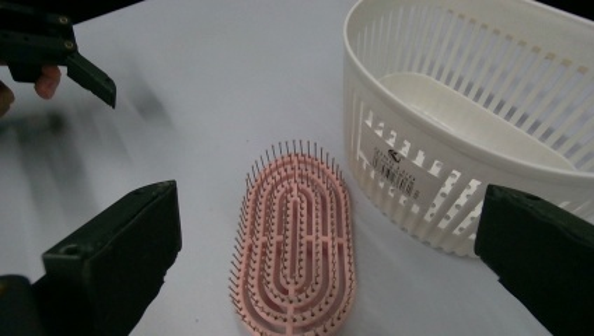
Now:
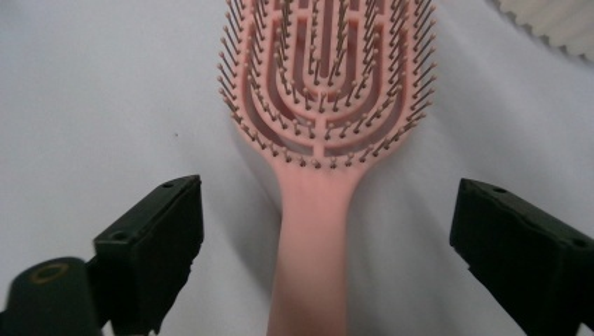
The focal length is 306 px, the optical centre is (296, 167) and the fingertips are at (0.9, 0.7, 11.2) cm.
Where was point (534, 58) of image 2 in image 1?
[426, 254]
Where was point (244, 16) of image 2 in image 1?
[245, 239]
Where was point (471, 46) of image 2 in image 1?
[385, 249]
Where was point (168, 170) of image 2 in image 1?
out of view
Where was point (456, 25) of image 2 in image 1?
[374, 236]
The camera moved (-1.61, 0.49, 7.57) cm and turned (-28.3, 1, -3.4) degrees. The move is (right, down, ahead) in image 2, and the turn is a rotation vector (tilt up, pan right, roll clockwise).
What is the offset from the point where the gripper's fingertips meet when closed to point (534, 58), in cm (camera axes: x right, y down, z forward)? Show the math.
Match in image 1: (426, 254)
Lens distortion: small
With the camera's turn undone = (426, 254) rotated by (28.3, -1, 3.4) degrees = (416, 107)
Shift in x = 416 - 534 = -118 px
Pixels from centre = 416 - 296 = 120 px
Depth = (focal length · move right - pixels from centre · move ahead) / shift = (306 · (-1.61) - 120 · 7.57) / (-118) = (-492.66 - 908.4) / (-118) = -1401.06 / (-118) = 11.9 cm
Right of the camera ≈ 9.4 cm
Down from the camera ≈ -4.3 cm
From the fingertips = (right, down, depth) - fingertips = (9.4, -4.3, 11.9) - (0.9, 0.7, 11.2) = (8.5, -5.0, 0.7) cm
Between the fingers? no
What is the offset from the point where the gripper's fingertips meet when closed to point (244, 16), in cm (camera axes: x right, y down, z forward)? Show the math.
Match in image 1: (245, 239)
Lens distortion: small
With the camera's turn undone = (245, 239) rotated by (28.3, -1, 3.4) degrees = (239, 81)
Shift in y = 81 - 16 = 65 px
Pixels from centre = 81 - 167 = -86 px
Depth = (focal length · move down - pixels from centre · move ahead) / shift = (306 · 0.49 - (-86) · 7.57) / 65 = (149.94 - (-651.02)) / 65 = 800.96 / 65 = 12.3 cm
Right of the camera = (x - centre x) · depth / focal length = (244 - 296) · 12.3 / 306 = -2.1 cm
Down from the camera = (y - centre y) · depth / focal length = (16 - 167) · 12.3 / 306 = -6.1 cm
From the fingertips = (right, down, depth) - fingertips = (-2.1, -6.1, 12.3) - (0.9, 0.7, 11.2) = (-3.0, -6.8, 1.1) cm
Between the fingers? no
